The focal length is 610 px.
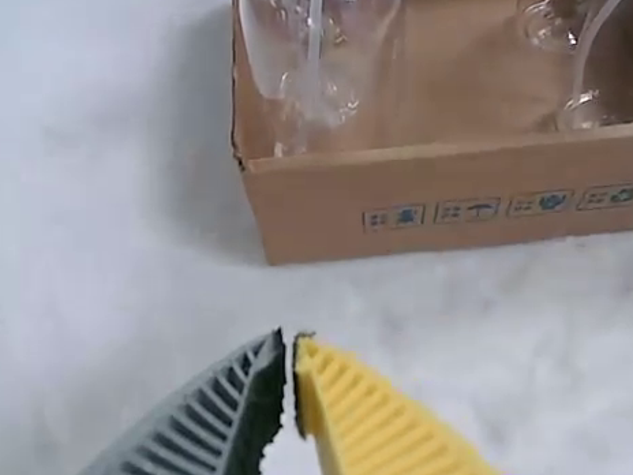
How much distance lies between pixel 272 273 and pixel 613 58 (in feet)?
0.55

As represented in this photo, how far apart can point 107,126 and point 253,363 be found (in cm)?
15.5

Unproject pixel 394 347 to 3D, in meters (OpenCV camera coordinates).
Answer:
(0.024, 0.033, 0.186)

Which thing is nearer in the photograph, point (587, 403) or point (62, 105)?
point (587, 403)

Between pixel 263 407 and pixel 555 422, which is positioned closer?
pixel 263 407

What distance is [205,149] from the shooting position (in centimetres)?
23.0

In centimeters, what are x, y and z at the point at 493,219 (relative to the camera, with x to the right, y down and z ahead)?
(5.5, -0.6, 19.1)

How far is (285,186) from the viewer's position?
0.528 ft

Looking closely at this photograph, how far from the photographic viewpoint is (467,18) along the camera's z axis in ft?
0.86

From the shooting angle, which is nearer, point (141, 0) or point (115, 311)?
point (115, 311)

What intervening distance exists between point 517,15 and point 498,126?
0.07 m

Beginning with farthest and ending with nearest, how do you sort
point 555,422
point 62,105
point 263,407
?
point 62,105, point 555,422, point 263,407

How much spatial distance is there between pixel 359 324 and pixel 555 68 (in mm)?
136

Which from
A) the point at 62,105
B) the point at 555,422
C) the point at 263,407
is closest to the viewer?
the point at 263,407

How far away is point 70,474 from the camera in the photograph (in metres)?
0.17

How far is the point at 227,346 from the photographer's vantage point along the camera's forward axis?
0.620 feet

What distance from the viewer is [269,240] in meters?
0.19

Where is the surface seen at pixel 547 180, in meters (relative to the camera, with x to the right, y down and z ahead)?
(0.066, -0.016, 0.176)

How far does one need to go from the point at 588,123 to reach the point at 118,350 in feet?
0.60

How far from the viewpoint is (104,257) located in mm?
208

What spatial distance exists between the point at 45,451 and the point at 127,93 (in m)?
0.14

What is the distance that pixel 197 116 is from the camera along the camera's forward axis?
239mm

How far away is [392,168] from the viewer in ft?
0.53
